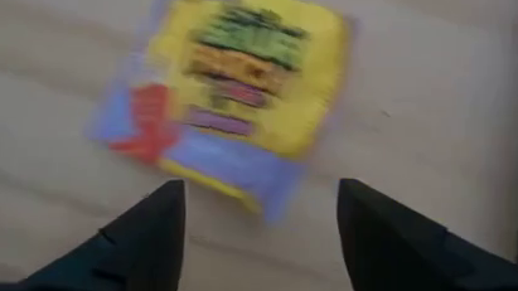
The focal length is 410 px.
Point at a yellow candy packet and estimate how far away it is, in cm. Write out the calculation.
Location: (218, 103)
Endpoints: (140, 43), (322, 125)
Size in pixels = √((322 − 140)² + (125 − 43)²) = 200 px
True size ≈ 7.5 cm
Depth = focal length × true size ÷ size in pixels = 410 × 7.5 ÷ 200 = 15.4 cm
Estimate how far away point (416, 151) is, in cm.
15.5
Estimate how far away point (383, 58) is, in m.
0.162
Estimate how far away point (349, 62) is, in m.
0.161
